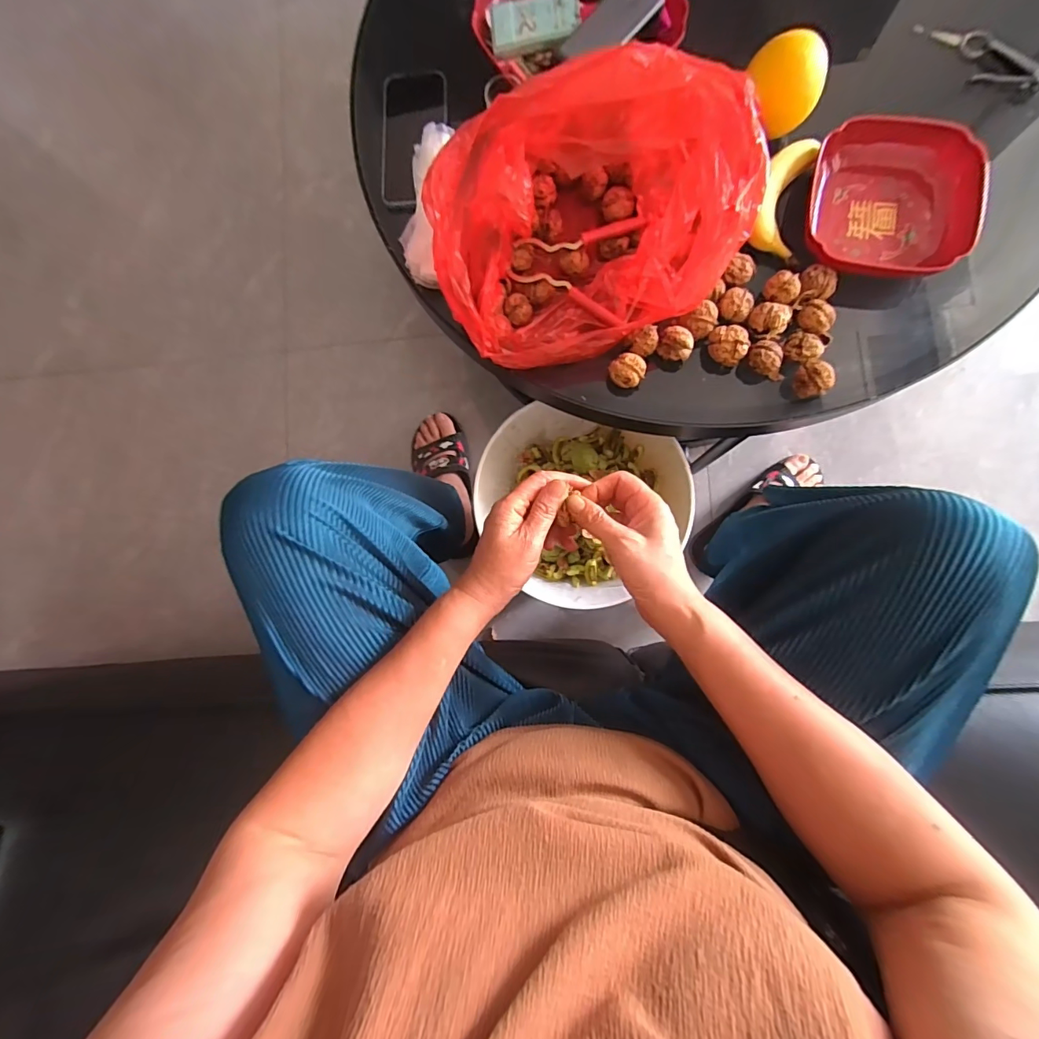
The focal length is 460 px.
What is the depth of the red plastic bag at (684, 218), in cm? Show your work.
Opposite edges: (437, 278), (761, 122)
True size: about 34.0 cm
Size in the image = sqrt((761 - 437)^2 + (278 - 122)^2) = 360 px
Depth = focal length * true size / size in the image = 460 * 34.0 / 360 = 43.4 cm
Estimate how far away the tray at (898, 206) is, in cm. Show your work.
Opposite edges: (810, 196), (988, 196)
True size: about 18.2 cm
Size in the image = 988 - 810 = 178 px
Depth = focal length * true size / size in the image = 460 * 18.2 / 178 = 47.0 cm
